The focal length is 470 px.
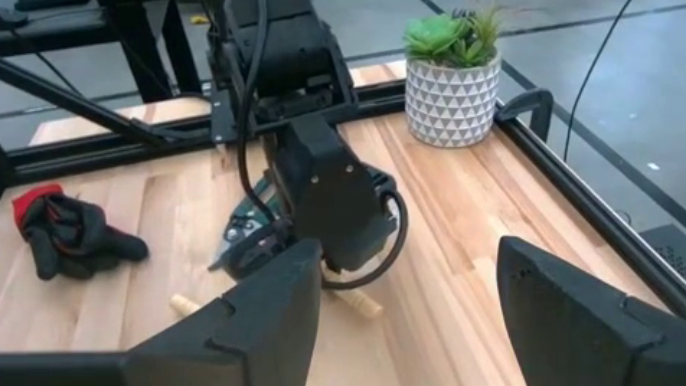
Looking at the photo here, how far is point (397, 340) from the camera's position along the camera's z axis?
44.4cm

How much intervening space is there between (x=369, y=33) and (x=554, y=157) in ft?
9.474

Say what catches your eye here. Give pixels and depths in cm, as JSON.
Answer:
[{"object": "pot", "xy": [451, 98], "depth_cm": 61.7}]

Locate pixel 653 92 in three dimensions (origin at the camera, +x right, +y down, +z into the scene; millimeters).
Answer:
(1639, -528, 2341)

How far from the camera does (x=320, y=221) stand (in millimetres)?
327

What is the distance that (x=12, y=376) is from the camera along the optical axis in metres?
0.036

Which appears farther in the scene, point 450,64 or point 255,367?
point 450,64

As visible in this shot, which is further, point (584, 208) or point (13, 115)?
point (13, 115)

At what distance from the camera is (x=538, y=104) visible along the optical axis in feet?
2.265

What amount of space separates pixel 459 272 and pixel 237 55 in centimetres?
31.9

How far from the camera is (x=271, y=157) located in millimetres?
368

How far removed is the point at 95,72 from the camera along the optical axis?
9.748 feet

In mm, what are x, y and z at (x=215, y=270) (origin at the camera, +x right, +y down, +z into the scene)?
(-142, 86, 535)

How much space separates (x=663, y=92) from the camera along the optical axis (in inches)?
91.78

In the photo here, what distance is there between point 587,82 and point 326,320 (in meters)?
2.544

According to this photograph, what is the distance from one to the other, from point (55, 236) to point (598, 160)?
6.657 ft

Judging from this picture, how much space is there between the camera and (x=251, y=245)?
1.377ft

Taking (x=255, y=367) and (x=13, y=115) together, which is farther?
(x=13, y=115)
